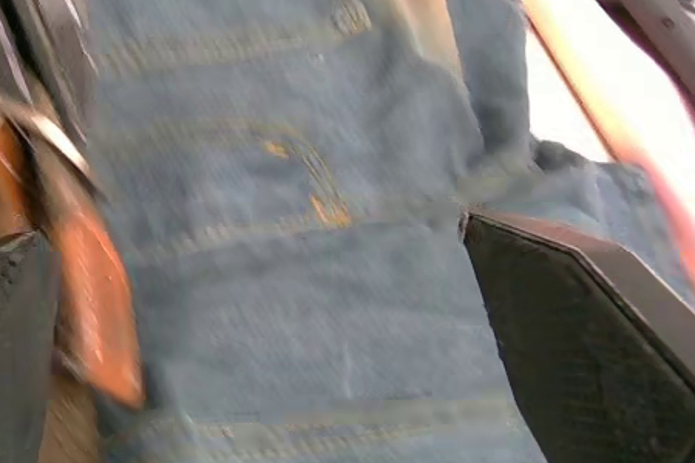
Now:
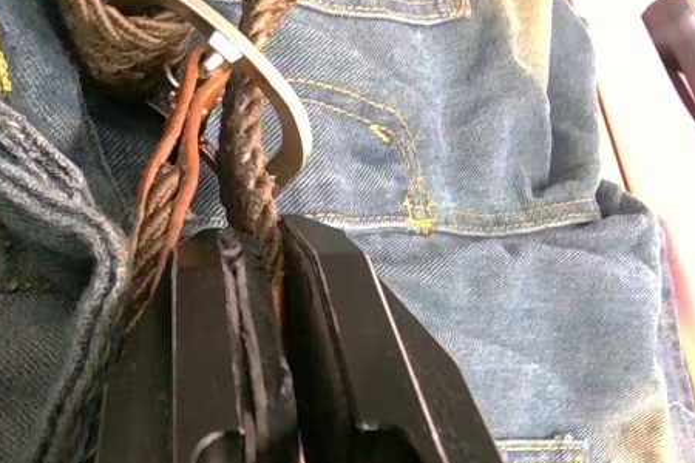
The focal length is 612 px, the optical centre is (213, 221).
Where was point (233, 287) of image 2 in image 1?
moved
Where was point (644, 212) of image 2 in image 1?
[578, 163]
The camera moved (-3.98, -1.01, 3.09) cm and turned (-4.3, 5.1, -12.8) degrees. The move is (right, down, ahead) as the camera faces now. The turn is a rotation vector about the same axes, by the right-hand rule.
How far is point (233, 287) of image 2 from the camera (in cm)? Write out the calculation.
Match in image 1: it moved, so can't triangulate
Estimated depth ≈ 7.4 cm
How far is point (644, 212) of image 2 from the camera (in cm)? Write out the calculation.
Match in image 1: (578, 163)
Lens distortion: small
With the camera's turn undone = (578, 163) rotated by (4.3, -5.1, 12.8) degrees = (518, 194)
Shift in x = 518 - 644 = -126 px
Pixels from centre = 518 - 213 = 305 px
Depth = (focal length × move right - pixels from centre × move ahead) / shift = (612 × (-3.98) - 305 × 3.09) / (-126) = (-2435.76 - 942.45) / (-126) = -3378.21 / (-126) = 26.8 cm
